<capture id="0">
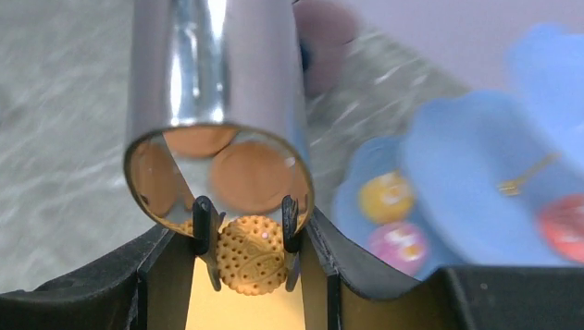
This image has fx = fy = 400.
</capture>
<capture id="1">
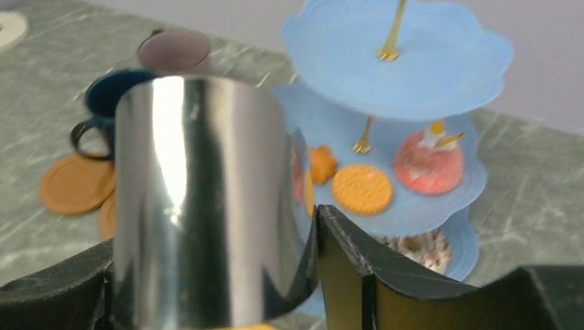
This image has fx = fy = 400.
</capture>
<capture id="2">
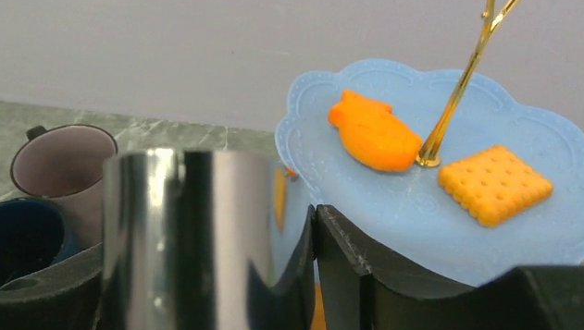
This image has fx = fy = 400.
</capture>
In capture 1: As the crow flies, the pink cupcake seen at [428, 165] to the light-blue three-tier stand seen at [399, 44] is 0.098 m.
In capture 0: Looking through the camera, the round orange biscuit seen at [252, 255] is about 0.128 m away.
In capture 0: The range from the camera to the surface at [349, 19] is 0.492 m.
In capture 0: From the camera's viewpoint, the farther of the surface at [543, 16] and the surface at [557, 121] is the surface at [543, 16].
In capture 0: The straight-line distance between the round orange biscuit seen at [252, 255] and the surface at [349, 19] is 0.426 m.
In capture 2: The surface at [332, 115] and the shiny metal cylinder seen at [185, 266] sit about 0.143 m from each other.
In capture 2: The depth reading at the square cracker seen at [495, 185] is 0.182 m.
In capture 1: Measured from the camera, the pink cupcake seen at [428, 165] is 0.328 m away.
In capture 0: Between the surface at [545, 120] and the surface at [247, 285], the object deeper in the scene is the surface at [545, 120].
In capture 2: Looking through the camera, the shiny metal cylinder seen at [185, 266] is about 0.076 m away.
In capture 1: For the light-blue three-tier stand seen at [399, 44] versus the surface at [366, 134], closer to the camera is the light-blue three-tier stand seen at [399, 44].
